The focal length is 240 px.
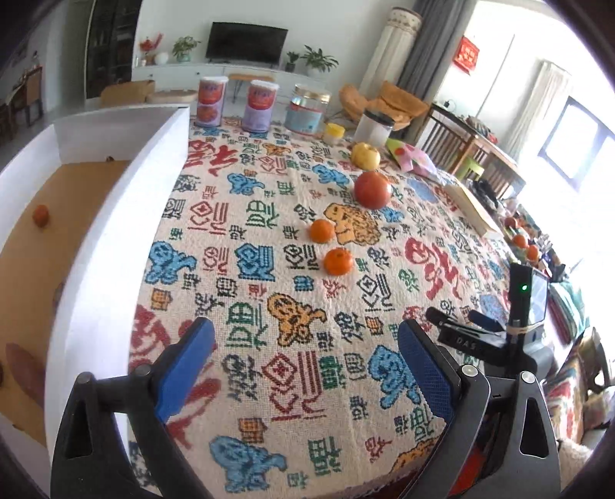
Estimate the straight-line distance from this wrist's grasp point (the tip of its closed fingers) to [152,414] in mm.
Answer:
96

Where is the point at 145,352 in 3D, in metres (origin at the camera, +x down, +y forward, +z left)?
(0.089, 0.165, 0.142)

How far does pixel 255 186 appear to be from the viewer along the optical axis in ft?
1.154

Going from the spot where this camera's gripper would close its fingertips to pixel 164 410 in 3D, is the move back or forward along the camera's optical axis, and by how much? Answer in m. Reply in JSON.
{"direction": "back", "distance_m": 0.074}

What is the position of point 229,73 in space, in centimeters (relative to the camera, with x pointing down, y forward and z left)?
(-202.7, 198.7, 83.6)

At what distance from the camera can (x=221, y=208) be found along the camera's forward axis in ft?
0.998

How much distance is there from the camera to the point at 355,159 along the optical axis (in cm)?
49.2

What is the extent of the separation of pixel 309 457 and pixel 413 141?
2.758 metres

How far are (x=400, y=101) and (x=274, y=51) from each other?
4.987 ft

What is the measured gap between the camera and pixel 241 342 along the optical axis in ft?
0.664

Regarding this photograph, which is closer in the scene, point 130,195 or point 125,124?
point 130,195

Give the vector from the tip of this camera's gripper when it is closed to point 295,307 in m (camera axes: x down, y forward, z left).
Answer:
(0.021, 0.112, 0.010)

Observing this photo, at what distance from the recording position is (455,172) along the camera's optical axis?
174.9 cm

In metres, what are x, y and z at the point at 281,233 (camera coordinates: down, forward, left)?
(-0.027, 0.305, 0.030)

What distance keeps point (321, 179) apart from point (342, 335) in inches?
11.30

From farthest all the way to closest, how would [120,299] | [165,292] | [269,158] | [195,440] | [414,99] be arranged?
[414,99]
[269,158]
[165,292]
[120,299]
[195,440]

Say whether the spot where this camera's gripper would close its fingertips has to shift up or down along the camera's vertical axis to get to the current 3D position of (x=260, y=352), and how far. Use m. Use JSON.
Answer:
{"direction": "down", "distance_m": 0.056}

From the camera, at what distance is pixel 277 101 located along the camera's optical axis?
2366mm

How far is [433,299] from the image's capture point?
0.305 metres

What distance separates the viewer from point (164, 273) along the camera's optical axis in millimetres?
220

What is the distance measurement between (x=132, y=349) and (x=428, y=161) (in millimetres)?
766

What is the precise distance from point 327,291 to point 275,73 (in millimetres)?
2789

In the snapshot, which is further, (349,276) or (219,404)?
(349,276)

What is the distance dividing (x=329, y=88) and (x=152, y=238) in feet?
9.872

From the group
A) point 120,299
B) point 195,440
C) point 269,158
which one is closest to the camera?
point 195,440

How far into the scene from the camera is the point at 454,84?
1.687 meters

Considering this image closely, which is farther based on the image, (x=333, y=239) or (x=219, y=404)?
(x=333, y=239)
